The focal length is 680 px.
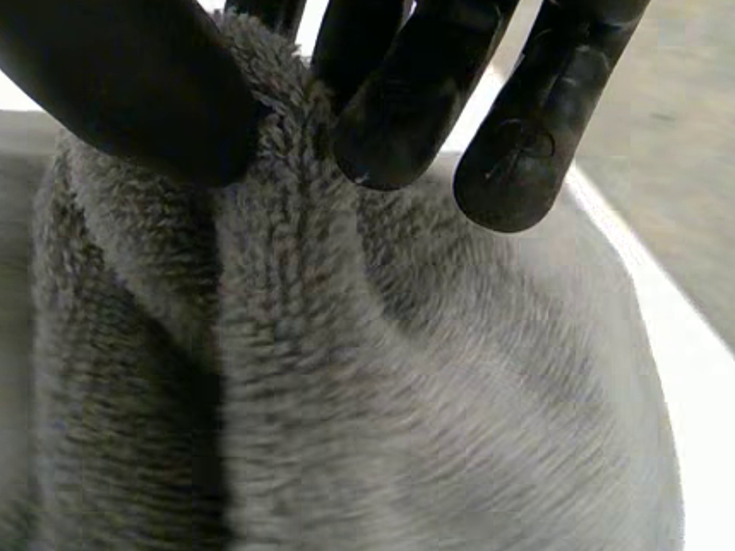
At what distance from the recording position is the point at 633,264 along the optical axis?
67.0 centimetres

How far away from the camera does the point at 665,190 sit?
0.73 meters

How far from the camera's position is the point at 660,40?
73.5cm

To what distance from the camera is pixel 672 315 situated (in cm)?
63.9

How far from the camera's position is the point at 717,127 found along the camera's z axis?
698 millimetres

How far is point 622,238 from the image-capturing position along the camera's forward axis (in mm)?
706

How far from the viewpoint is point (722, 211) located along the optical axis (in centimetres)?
69.2

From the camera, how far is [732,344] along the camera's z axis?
0.68 m

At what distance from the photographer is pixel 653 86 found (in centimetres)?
73.8
